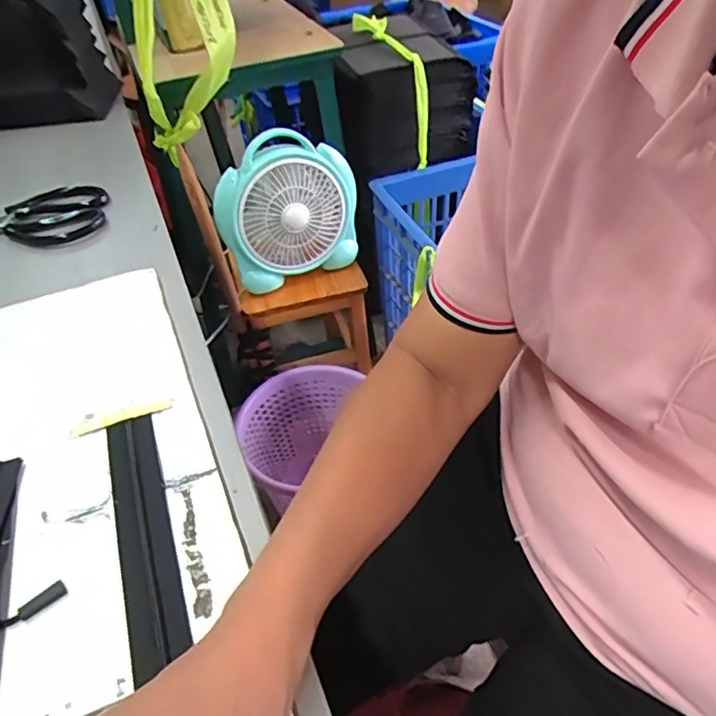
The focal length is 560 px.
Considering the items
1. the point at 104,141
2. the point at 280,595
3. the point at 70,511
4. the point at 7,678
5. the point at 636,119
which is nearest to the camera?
the point at 636,119

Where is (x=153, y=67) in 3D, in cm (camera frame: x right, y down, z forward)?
(-32.2, -45.8, 88.5)

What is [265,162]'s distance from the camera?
0.883 metres

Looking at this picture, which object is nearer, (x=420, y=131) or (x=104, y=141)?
(x=104, y=141)

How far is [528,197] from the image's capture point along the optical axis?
27.2 cm

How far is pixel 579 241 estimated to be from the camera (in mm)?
256

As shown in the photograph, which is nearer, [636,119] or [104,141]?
[636,119]

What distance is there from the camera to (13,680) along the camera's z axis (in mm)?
276

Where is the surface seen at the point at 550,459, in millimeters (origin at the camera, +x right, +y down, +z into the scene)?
(123, 65, 360)

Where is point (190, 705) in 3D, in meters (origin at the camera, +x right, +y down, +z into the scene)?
(-0.062, 0.128, 0.206)

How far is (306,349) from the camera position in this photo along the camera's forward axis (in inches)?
58.26

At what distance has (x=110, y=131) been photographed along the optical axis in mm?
847

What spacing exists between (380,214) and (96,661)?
0.979 m

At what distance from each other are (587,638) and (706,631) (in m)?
0.088

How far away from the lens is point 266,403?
3.389ft

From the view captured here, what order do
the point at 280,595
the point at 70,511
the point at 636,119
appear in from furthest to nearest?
the point at 70,511 > the point at 280,595 > the point at 636,119

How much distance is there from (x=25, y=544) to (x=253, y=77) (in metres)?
0.817

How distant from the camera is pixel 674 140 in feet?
0.580

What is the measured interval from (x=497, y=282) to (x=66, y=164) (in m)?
0.809

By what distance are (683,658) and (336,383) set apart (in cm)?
84.5

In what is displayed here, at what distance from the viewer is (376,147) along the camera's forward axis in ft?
4.065

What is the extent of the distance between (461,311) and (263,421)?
2.436 ft
